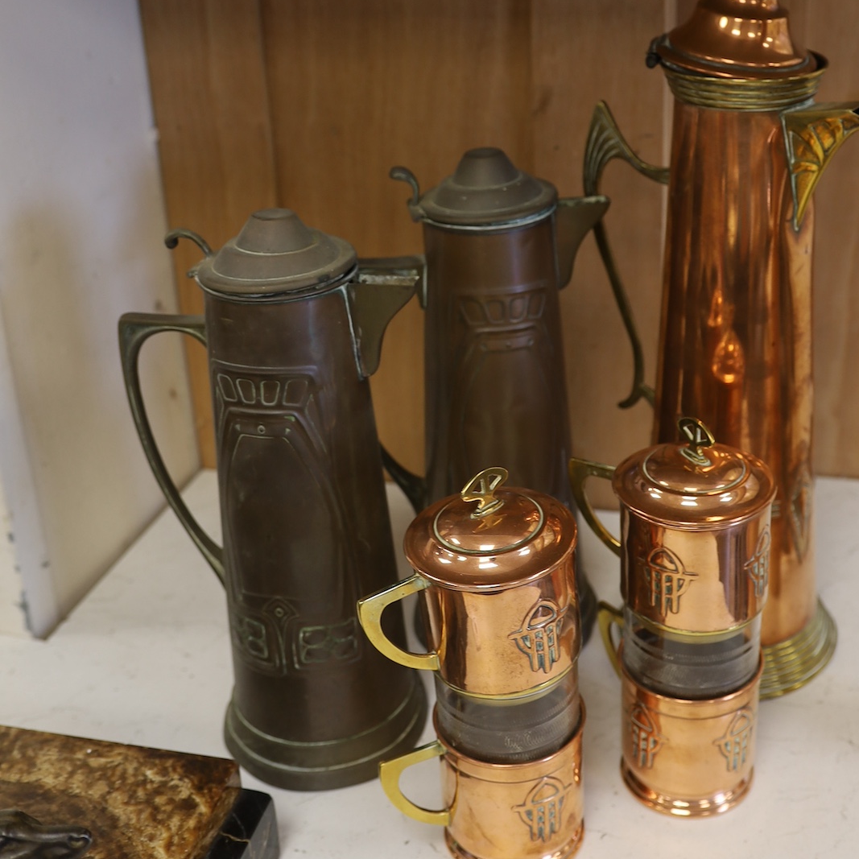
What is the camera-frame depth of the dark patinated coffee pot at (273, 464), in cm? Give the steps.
Edge pixels: (277, 208), (284, 789)
True size across the view ≈ 33.0 cm
Size in the image = √((284 − 277)² + (789 − 208)²) = 581 px
Focal length ≈ 1270 px
Depth = focal length × true size / size in the image = 1270 × 33.0 / 581 = 72.1 cm
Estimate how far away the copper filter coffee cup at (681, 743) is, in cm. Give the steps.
Edge pixels: (624, 667), (736, 804)
True size across the view ≈ 10.1 cm
Size in the image = √((736 − 624)² + (804 − 667)²) = 177 px
Depth = focal length × true size / size in the image = 1270 × 10.1 / 177 = 72.5 cm
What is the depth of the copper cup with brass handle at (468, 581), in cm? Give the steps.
Edge pixels: (489, 467), (489, 700)
True size across the view ≈ 11.8 cm
Size in the image = 700 − 467 = 233 px
Depth = focal length × true size / size in the image = 1270 × 11.8 / 233 = 64.3 cm
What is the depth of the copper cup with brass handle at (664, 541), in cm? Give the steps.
Edge pixels: (687, 415), (687, 633)
True size across the view ≈ 11.7 cm
Size in the image = 633 − 415 = 218 px
Depth = focal length × true size / size in the image = 1270 × 11.7 / 218 = 68.2 cm
